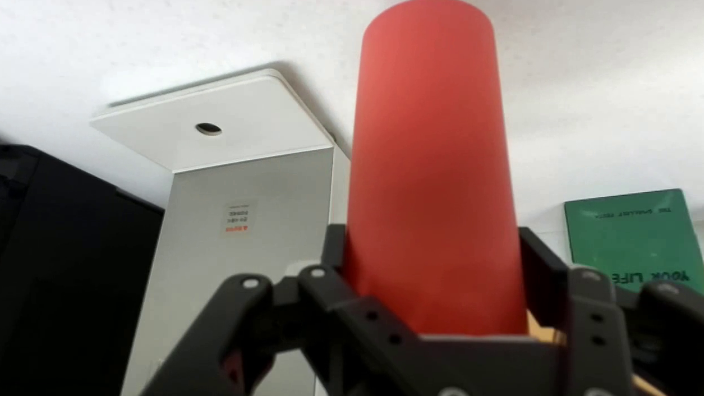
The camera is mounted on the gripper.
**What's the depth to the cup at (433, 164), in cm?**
Roughly 14.5 centimetres.

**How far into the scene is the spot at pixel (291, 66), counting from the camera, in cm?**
Roughly 29.4 centimetres.

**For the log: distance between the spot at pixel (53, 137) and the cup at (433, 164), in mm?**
Roughly 414 millimetres.

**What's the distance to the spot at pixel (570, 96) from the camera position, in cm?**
Roughly 31.2 centimetres.

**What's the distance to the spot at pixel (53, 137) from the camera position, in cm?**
Roughly 40.4 centimetres.

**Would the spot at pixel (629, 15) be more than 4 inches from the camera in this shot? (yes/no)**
Yes.

